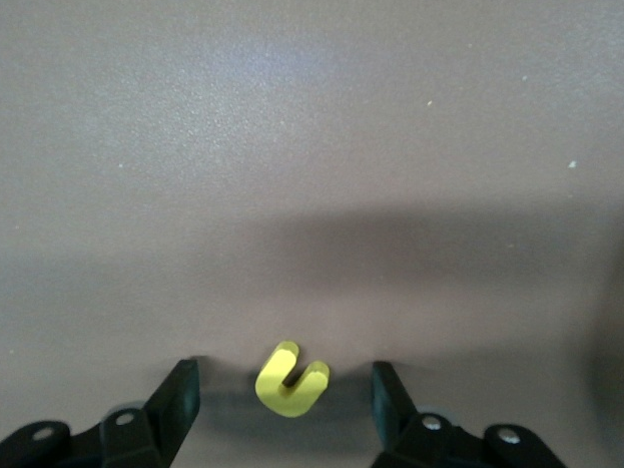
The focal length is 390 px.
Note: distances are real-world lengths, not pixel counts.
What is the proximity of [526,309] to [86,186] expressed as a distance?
0.170m

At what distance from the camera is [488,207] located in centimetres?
13.5

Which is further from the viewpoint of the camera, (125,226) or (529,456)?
(125,226)

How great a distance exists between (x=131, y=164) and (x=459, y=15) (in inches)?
4.96

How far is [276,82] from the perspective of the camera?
135 mm

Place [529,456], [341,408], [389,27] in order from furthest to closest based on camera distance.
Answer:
[341,408], [389,27], [529,456]

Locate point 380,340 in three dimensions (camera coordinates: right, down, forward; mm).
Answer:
(26, 40, 146)

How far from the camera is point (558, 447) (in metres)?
0.146

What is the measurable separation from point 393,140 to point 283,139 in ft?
0.126

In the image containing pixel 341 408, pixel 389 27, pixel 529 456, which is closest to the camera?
pixel 529 456

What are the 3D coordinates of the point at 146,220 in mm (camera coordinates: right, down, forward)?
(-63, -5, 147)

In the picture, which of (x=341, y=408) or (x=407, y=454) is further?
(x=341, y=408)

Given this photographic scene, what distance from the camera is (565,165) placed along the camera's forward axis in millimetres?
131

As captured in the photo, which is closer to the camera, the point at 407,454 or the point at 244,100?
the point at 407,454

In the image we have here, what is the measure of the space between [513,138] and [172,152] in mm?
120

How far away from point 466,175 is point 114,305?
14.2 centimetres

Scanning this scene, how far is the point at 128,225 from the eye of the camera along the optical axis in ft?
0.486

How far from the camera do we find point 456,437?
0.358 ft

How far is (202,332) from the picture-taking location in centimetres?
15.2

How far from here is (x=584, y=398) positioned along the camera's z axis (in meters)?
0.142

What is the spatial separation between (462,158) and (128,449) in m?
0.133

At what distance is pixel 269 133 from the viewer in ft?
0.454

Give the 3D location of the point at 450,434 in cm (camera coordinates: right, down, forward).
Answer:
(3.8, 5.5, 10.6)
